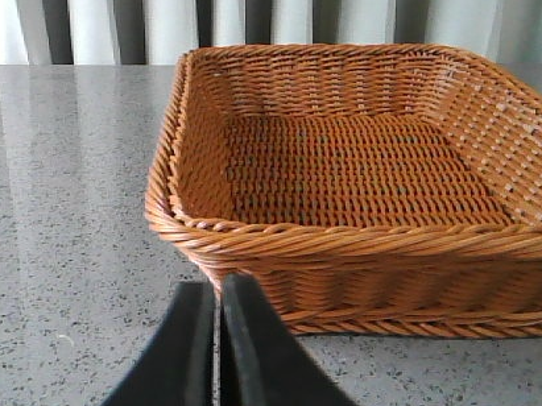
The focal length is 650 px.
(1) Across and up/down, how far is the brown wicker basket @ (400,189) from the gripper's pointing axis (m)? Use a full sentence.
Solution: It's 0.118 metres to the right and 0.096 metres down in the gripper's frame.
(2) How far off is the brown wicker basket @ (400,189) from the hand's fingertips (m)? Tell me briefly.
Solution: It measures 0.335 metres.
